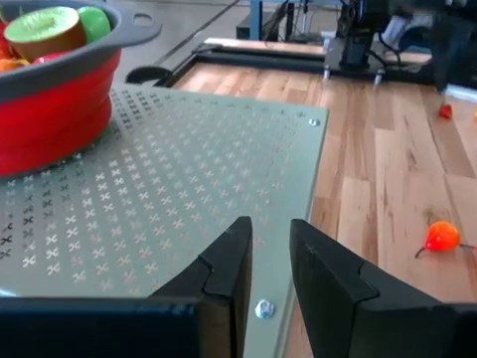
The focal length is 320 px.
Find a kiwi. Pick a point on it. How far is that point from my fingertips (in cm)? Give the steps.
Where the fingertips would meet: at (270, 237), depth ≈ 11.0 cm
Kiwi: at (45, 33), depth ≈ 21.7 cm
Forward = object depth - fingertip depth = 21.7 - 11.0 = 10.7 cm
Right of the fingertips ≈ -14.3 cm
Down from the fingertips ≈ -12.0 cm
Straight-line distance = sqrt(forward^2 + right^2 + down^2) = sqrt(10.7^2 + (-14.3)^2 + (-12.0)^2) = 21.5 cm
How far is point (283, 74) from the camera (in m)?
0.73
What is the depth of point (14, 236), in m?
0.18
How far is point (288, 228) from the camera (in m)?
0.18
